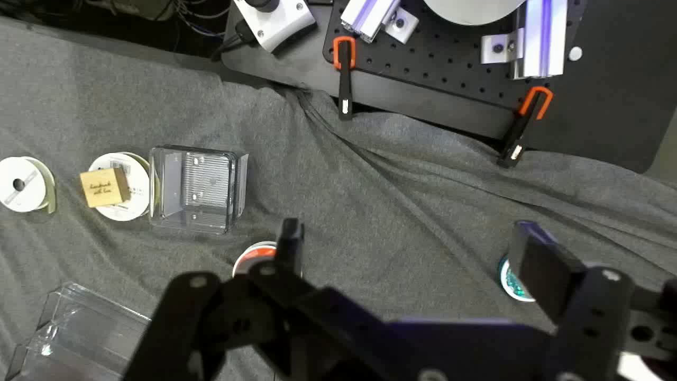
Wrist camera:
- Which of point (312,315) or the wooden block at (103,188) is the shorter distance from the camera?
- Point (312,315)
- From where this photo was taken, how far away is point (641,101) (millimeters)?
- ~502mm
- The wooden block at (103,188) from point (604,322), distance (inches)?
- ~23.5in
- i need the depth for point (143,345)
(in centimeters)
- ~8.4cm
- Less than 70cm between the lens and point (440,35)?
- Yes
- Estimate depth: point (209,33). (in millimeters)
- ~1224mm
